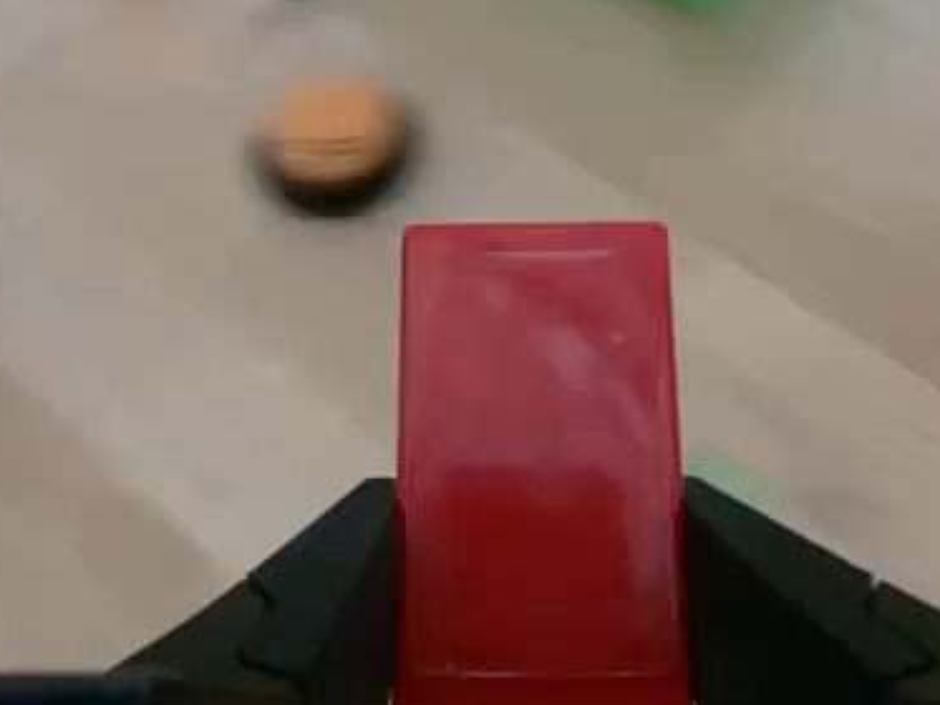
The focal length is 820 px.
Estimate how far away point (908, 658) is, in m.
0.061
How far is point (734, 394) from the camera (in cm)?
19.0
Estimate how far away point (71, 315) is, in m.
0.208
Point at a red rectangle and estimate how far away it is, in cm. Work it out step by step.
Position in the image: (538, 472)
Endpoints: (399, 478), (681, 478)
Apparent size = 681 - 399 = 282 px
True size: about 3.3 cm
Distance = focal length * true size / apparent size = 820 * 3.3 / 282 = 9.6 cm
